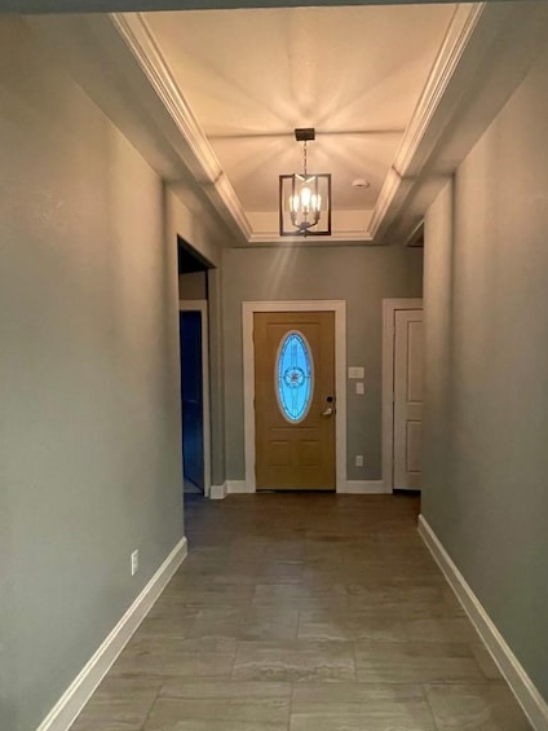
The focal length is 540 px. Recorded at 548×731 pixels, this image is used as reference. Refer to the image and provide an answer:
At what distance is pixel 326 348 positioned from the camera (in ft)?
18.5

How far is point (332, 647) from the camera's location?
2.57m

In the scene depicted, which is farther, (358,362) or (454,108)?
(358,362)

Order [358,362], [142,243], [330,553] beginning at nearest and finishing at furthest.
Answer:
[142,243] → [330,553] → [358,362]

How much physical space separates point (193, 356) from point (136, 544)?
335 cm

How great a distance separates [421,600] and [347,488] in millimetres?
2569

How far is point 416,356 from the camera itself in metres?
5.49

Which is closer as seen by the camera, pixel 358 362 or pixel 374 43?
pixel 374 43

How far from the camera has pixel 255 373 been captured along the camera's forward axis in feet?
18.7

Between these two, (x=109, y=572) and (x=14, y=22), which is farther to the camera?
(x=109, y=572)

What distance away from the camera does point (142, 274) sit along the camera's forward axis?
3.15 meters

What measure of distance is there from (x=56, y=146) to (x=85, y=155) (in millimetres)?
255

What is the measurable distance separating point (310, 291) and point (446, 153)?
2772mm

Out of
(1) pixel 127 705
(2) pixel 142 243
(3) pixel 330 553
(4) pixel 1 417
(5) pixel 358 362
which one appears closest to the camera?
(4) pixel 1 417

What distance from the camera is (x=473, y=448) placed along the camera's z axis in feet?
9.26

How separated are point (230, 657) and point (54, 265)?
191 centimetres

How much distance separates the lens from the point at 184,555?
3838mm

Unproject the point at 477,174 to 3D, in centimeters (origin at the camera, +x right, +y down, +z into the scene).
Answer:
(105, -97, 276)

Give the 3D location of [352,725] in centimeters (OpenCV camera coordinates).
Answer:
(30, 139, 200)

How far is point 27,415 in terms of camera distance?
1.93 m

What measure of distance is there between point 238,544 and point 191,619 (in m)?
1.22

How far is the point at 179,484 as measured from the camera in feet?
12.5

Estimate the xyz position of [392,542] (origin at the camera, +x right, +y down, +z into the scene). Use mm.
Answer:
(915, 1369, 4048)
